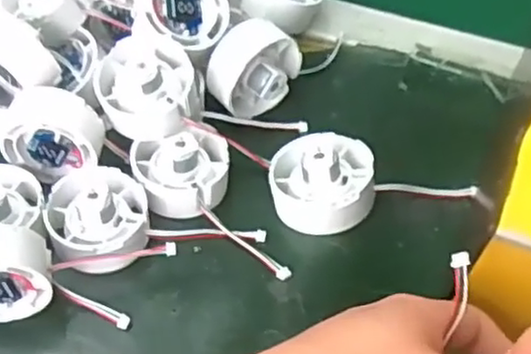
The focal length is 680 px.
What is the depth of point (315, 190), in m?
0.351
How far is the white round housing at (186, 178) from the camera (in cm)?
38.0
